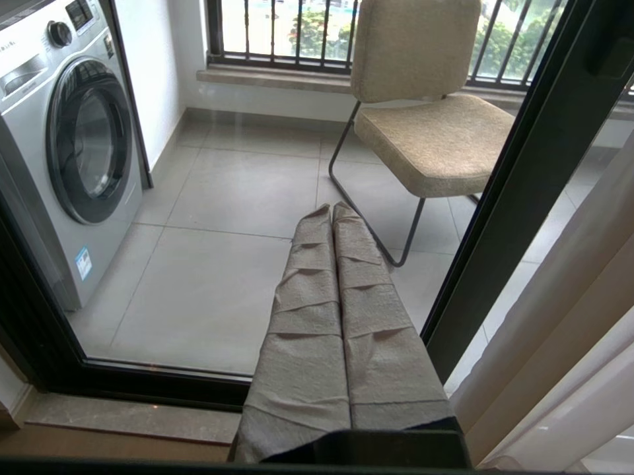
How far into the scene is the surface at (463, 175), counting from the camera?
Options: 1.43 metres | 0.85 metres
Answer:
1.43 metres
Which one is deeper in the image, the stone sill located at (136, 415) or the surface at (127, 248)?
Options: the surface at (127, 248) | the stone sill located at (136, 415)
Answer:
the surface at (127, 248)
So how far away from us is the surface at (88, 105) in this picture?
Options: 0.55 metres | 0.25 metres | 2.65 metres | 1.21 metres
Answer:
1.21 metres
